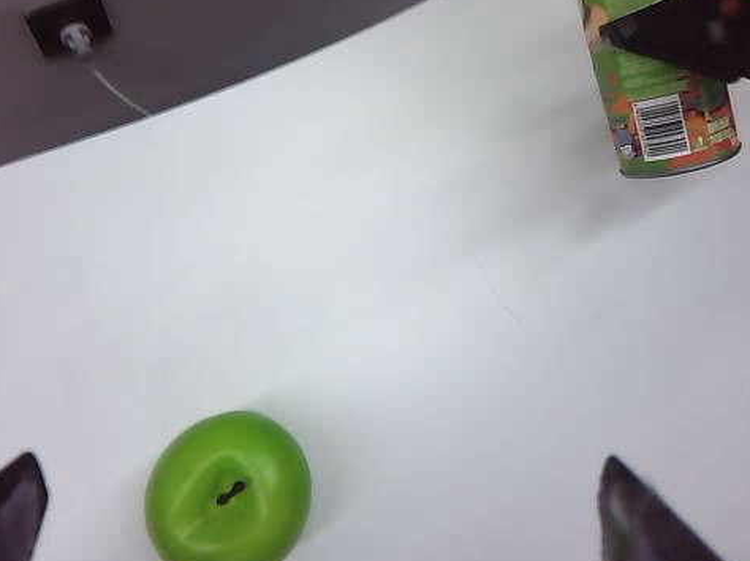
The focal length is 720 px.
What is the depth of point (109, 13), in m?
0.908
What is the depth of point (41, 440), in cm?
39.9
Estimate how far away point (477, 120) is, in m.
0.518
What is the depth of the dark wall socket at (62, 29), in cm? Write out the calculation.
Physical span ≈ 8.9 cm
Edge pixels: (36, 39), (107, 14)
Span in pixels = √((107 − 36)² + (39 − 14)²) = 75 px
Depth = focal length × physical span ÷ span in pixels = 720 × 8.9 ÷ 75 = 85.4 cm
